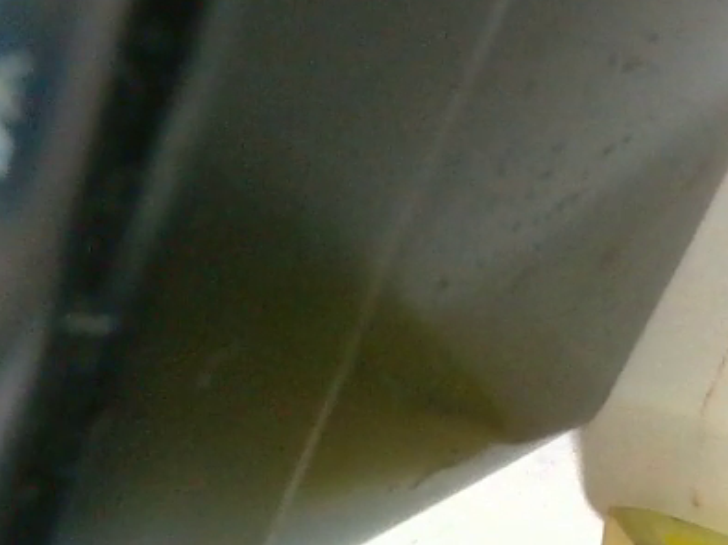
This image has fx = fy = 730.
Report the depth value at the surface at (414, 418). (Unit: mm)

62 millimetres

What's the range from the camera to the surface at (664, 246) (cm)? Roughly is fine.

8 centimetres

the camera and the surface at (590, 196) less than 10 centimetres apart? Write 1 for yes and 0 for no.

1

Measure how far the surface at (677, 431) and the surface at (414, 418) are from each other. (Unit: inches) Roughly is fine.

2 inches

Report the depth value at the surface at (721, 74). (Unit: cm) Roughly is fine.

7 centimetres

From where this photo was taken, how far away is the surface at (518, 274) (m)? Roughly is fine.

0.06 metres

